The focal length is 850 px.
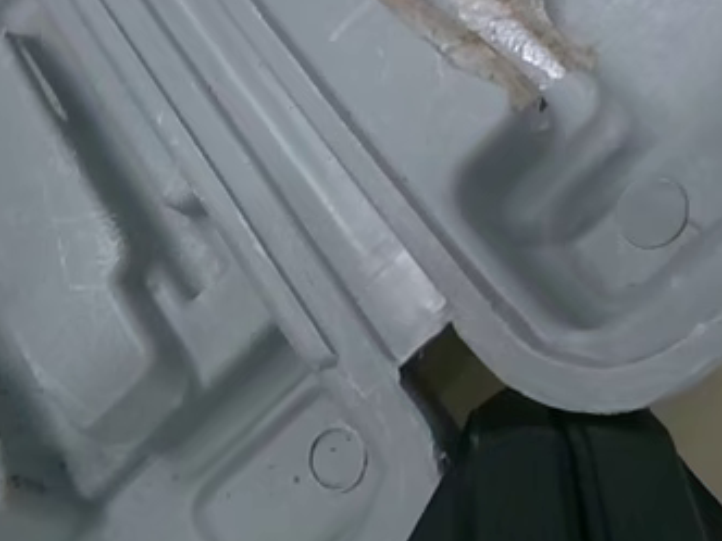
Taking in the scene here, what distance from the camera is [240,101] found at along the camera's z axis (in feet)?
0.338

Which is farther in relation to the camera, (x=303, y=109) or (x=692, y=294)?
(x=303, y=109)

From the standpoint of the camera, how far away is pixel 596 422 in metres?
0.080

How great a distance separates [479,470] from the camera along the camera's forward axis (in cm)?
7.6

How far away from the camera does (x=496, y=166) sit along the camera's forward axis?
9.2cm

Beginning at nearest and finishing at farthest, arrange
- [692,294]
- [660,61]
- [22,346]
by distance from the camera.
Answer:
[692,294]
[660,61]
[22,346]

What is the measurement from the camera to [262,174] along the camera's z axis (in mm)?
99

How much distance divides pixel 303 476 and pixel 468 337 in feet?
0.112

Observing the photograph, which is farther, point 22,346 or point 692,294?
point 22,346

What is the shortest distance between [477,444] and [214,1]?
6.3cm

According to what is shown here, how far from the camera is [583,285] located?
9.1cm

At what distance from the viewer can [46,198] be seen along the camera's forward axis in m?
0.119

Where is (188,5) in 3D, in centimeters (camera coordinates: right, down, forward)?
(-2.1, -3.2, 11.1)

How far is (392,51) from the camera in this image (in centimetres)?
9.6

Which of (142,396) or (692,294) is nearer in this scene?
(692,294)

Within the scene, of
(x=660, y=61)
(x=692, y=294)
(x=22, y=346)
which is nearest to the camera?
(x=692, y=294)

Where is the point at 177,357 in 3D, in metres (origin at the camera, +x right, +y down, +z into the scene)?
(-0.022, 0.011, 0.109)

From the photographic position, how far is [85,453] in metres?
0.122

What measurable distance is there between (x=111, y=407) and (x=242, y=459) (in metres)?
0.017

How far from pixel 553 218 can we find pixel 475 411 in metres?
0.025

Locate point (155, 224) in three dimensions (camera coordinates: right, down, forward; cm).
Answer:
(-2.7, -0.6, 12.0)

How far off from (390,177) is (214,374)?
35 mm

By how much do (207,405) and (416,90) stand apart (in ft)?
0.155
